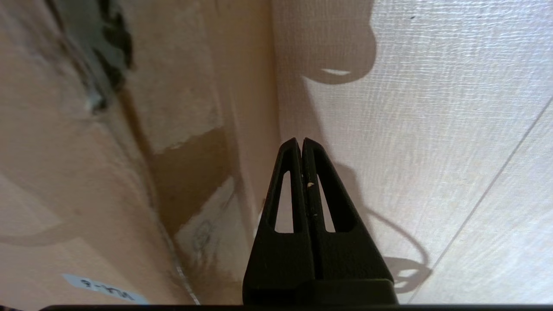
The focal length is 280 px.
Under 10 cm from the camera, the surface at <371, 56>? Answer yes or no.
no
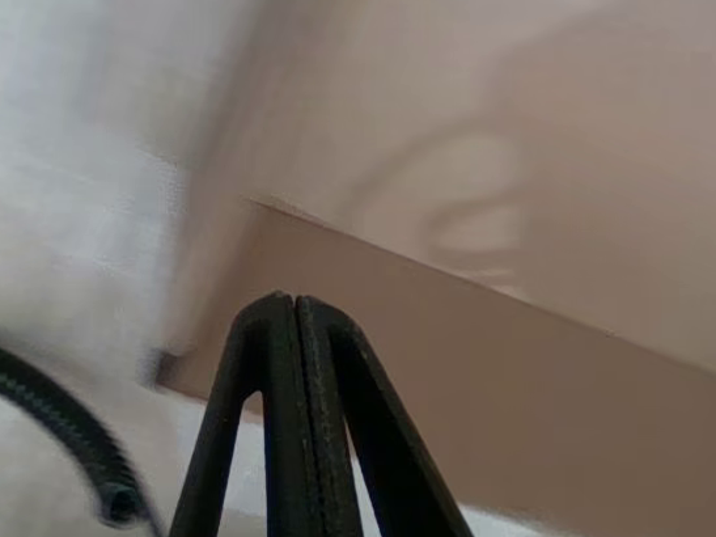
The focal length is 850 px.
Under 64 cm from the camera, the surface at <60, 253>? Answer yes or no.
yes
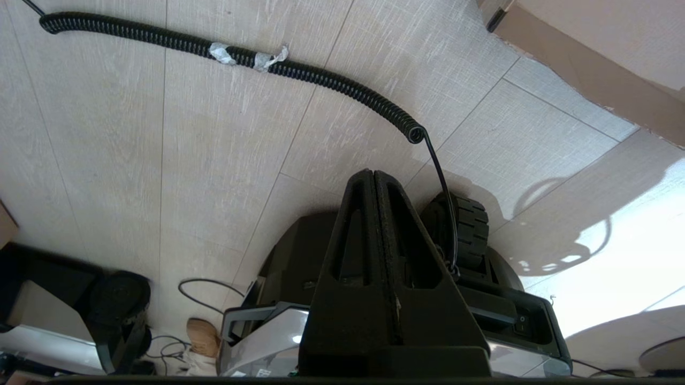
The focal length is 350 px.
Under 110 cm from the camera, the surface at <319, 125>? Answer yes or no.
yes
